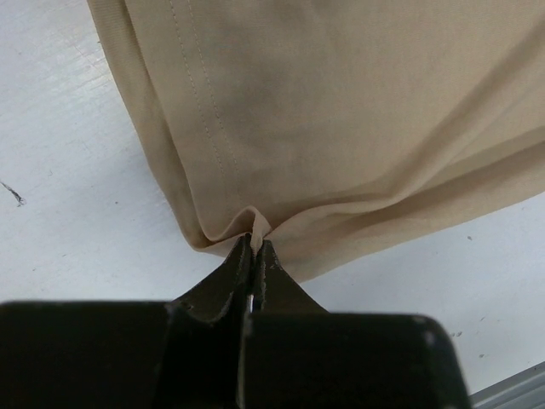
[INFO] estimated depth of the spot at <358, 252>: 7 inches
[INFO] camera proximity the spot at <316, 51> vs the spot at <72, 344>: the spot at <72, 344>
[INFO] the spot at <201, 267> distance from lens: 7 inches
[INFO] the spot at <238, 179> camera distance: 6 inches
